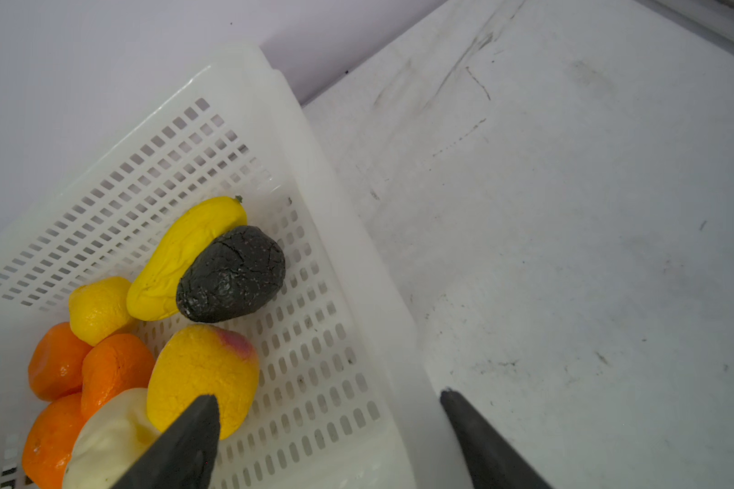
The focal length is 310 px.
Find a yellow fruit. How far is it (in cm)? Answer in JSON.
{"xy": [206, 362], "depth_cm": 17.8}
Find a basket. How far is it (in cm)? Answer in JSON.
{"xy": [343, 443], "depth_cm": 18.5}
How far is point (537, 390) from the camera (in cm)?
16.3
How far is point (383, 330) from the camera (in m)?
0.09
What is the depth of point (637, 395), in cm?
14.7
